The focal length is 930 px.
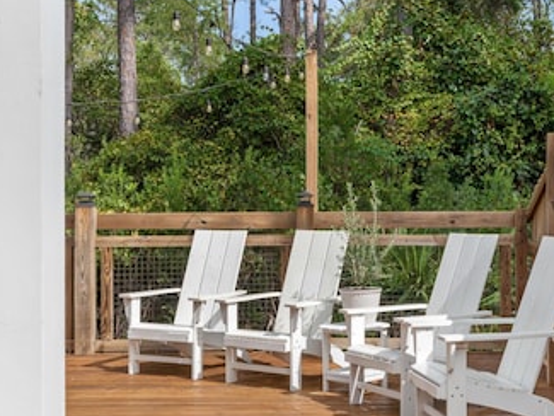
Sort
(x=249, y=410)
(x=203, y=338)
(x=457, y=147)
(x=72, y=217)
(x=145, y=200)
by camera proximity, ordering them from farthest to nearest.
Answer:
(x=457, y=147), (x=145, y=200), (x=72, y=217), (x=203, y=338), (x=249, y=410)

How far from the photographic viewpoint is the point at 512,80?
451 inches

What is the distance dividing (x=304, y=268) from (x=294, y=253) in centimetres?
19

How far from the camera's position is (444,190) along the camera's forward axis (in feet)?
33.9

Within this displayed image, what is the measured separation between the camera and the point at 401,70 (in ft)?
39.2

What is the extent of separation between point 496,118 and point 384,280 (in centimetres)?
491

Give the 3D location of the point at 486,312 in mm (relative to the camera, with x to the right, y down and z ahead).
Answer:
(1143, 574, 5002)

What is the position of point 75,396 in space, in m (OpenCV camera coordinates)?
(-1.14, 1.07, 5.44)

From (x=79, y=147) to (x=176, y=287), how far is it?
923 centimetres

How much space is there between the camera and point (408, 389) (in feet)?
15.2

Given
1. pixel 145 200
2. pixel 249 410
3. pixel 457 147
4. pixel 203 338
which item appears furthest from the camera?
pixel 457 147

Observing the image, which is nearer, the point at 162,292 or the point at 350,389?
the point at 350,389

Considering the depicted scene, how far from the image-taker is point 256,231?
23.6 ft

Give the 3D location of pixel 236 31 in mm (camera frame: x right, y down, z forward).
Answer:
(-1048, -4588, 24464)

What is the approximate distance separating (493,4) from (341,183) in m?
5.22

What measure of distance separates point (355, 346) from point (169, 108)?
26.8ft

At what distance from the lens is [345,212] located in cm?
650

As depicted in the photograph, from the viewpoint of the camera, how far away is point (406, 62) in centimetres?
1196

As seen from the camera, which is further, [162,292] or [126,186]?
[126,186]

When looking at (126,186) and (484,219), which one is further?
(126,186)

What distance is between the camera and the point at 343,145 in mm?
10675

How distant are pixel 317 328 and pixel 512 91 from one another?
661cm

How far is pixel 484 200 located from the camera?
1012cm
